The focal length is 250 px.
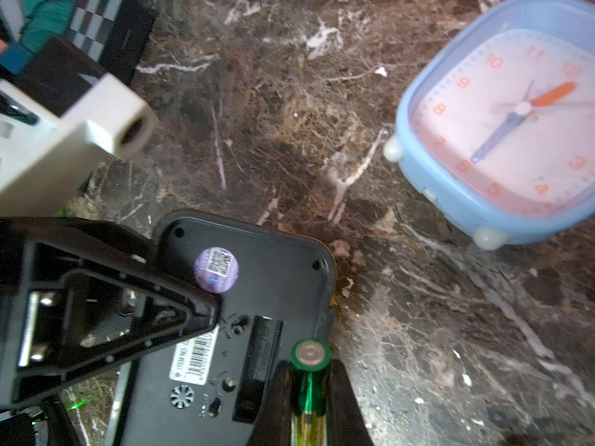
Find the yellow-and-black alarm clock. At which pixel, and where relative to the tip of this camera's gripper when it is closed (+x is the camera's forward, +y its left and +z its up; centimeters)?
(273, 270), offset (4.4, 1.7, 2.8)

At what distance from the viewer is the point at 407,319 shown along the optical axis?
151mm

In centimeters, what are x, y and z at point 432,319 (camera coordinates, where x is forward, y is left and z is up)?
(14.5, -8.1, -5.4)

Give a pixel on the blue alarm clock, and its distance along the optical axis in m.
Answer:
[524,127], 0.108 m

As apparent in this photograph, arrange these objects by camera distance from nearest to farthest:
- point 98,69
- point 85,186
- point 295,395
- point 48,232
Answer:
point 295,395 → point 48,232 → point 98,69 → point 85,186

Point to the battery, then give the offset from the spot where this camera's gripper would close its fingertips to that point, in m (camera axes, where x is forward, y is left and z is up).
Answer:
[308,352], offset (-0.008, 0.000, 0.011)

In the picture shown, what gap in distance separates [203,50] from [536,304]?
13.58 inches

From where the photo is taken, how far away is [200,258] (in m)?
0.136

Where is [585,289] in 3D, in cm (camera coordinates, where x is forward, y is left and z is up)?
(11.7, -14.2, -3.0)

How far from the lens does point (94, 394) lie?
289mm

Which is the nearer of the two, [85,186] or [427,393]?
[427,393]

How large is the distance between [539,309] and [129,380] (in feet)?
0.703

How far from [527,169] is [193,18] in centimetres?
34.5

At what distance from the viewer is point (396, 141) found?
12.5cm

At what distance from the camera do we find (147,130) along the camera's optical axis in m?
0.153

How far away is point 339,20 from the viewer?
202 mm

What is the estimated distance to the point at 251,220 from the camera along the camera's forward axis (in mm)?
217

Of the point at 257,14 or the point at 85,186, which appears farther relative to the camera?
the point at 85,186

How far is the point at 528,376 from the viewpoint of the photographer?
0.122 m

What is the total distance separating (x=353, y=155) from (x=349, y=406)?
0.149 meters
